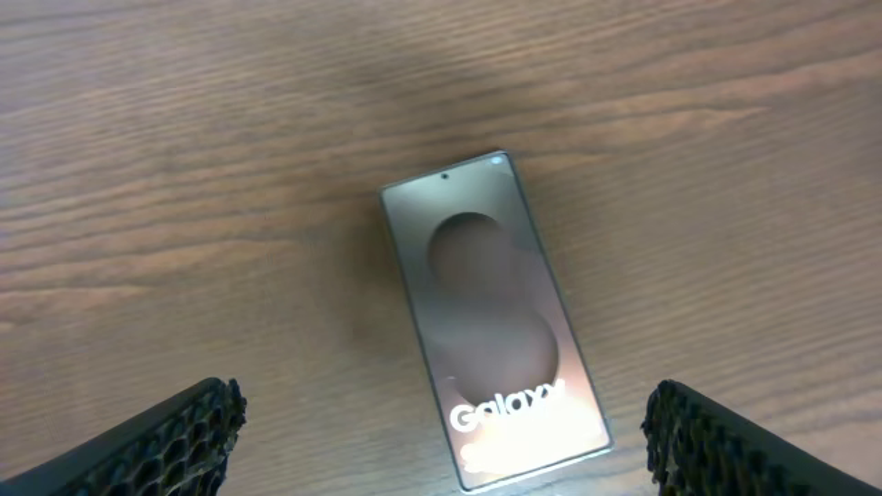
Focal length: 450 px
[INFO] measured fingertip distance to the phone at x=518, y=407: 13.9 cm.
